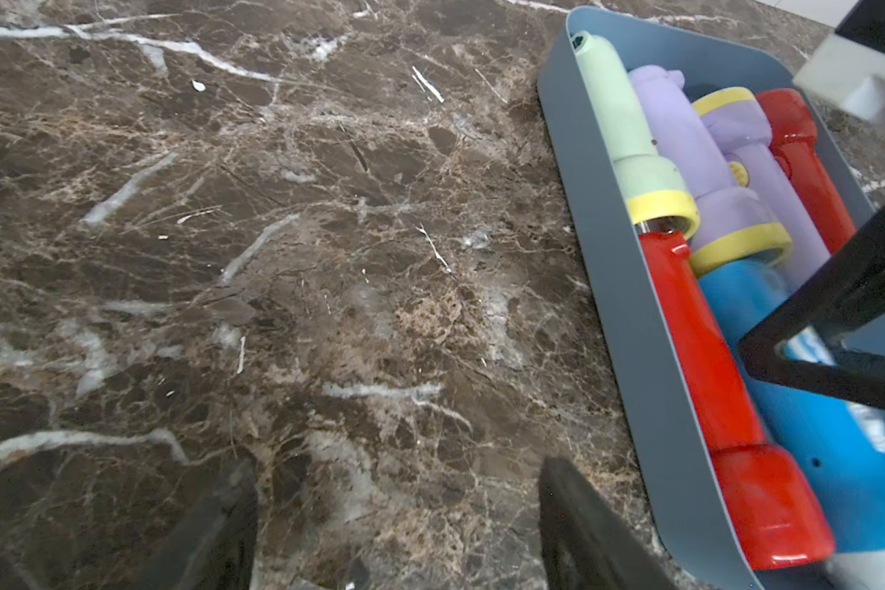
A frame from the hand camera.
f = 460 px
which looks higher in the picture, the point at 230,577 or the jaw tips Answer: the jaw tips
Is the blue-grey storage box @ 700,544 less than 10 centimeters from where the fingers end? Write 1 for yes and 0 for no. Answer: 0
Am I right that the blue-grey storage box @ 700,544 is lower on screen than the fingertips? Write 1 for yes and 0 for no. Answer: 1
